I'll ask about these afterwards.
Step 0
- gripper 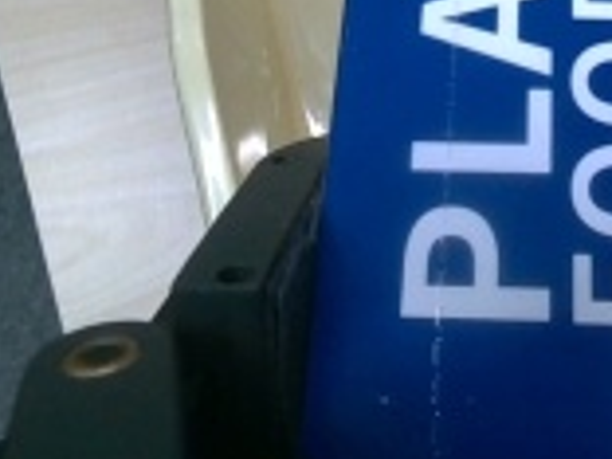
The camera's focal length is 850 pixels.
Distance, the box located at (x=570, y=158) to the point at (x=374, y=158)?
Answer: 2.1 centimetres
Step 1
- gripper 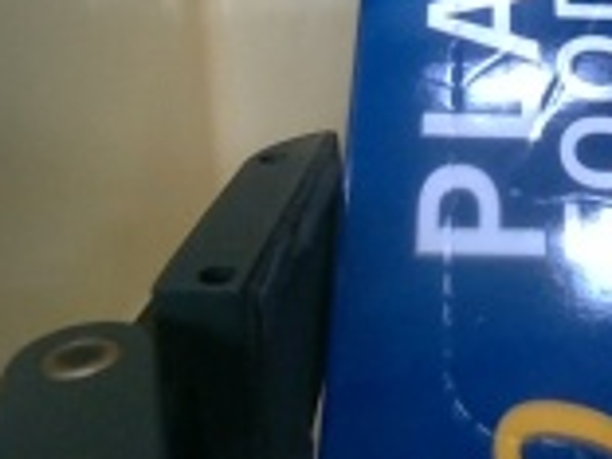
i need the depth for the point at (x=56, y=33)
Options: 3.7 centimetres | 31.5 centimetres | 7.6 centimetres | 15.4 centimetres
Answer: 15.4 centimetres
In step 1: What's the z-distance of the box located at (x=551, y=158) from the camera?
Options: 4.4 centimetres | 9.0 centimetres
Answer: 9.0 centimetres
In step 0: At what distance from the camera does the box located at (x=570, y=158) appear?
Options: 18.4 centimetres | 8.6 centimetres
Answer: 8.6 centimetres
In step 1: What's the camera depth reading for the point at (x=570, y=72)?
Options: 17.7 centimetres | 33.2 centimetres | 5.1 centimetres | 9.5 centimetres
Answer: 9.5 centimetres
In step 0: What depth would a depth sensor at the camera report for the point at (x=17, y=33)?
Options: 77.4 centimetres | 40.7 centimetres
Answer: 40.7 centimetres
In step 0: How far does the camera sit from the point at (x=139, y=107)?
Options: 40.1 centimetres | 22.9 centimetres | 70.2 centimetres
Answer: 40.1 centimetres
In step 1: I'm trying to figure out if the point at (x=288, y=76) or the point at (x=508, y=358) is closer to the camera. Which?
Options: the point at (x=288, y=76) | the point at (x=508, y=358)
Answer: the point at (x=508, y=358)
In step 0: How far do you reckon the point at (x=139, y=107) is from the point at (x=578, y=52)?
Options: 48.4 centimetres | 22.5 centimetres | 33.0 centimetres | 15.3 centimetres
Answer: 33.0 centimetres
